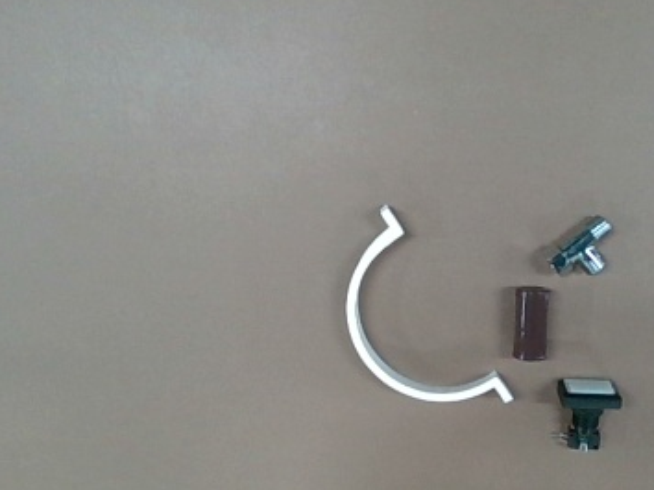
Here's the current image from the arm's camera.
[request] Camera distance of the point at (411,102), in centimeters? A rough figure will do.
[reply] Roughly 61 cm from the viewpoint.
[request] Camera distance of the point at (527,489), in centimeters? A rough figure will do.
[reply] Roughly 63 cm from the viewpoint.
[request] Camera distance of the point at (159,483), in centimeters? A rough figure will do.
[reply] Roughly 68 cm from the viewpoint.
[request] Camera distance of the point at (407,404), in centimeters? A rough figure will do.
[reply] Roughly 64 cm from the viewpoint.
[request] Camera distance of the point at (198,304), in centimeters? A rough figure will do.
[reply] Roughly 66 cm from the viewpoint.
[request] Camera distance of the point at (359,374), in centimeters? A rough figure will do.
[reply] Roughly 64 cm from the viewpoint.
